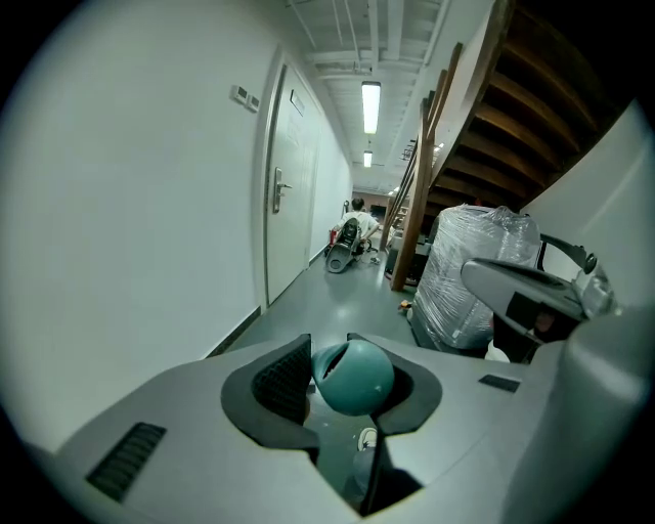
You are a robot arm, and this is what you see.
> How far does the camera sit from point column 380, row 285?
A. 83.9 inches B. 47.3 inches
A. 83.9 inches
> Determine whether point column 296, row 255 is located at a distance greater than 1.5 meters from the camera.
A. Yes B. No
A. Yes
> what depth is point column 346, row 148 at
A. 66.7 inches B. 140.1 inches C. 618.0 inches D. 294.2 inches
B. 140.1 inches
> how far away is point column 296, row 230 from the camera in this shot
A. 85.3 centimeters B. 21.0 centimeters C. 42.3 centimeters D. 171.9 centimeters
D. 171.9 centimeters
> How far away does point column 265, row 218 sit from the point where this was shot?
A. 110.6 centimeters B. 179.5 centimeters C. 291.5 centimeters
A. 110.6 centimeters
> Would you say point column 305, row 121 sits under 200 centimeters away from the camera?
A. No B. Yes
B. Yes
